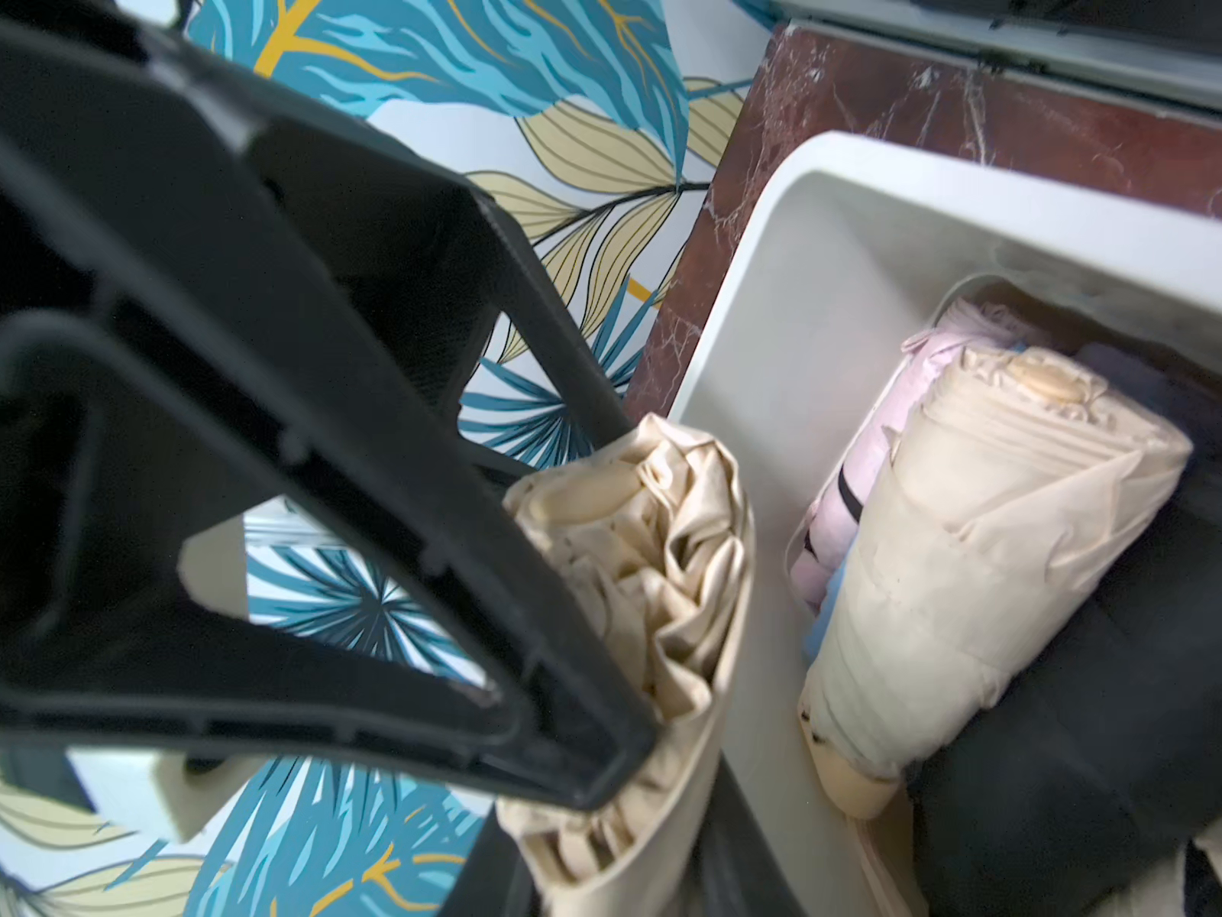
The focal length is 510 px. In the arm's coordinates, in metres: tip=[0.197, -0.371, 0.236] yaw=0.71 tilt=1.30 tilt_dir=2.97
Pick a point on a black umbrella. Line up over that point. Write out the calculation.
Black umbrella: pixel (1153, 675)
Going straight down, the gripper lands at: (1042, 718)
Gap right in the picture ≈ 0.028 m
Gap up in the picture ≈ 0.011 m
Picture right, in the arm's axes = (cos(yaw), sin(yaw)) = (cos(0.71), sin(0.71)) = (0.758, 0.652)
Picture up, in the arm's axes = (-sin(yaw), cos(yaw)) = (-0.652, 0.758)
Move = gap right × picture right + gap up × picture up = 0.028 × (0.758, 0.652) + 0.011 × (-0.652, 0.758) = (0.014, 0.027) m
Goal = tip + move = (0.197, -0.371) + (0.014, 0.027) = (0.211, -0.344) m
Distance to move = √(0.014² + 0.027²) = 0.030 m
Lined up already (within 0.02 m)? 0.030 ≥ 0.02, so no
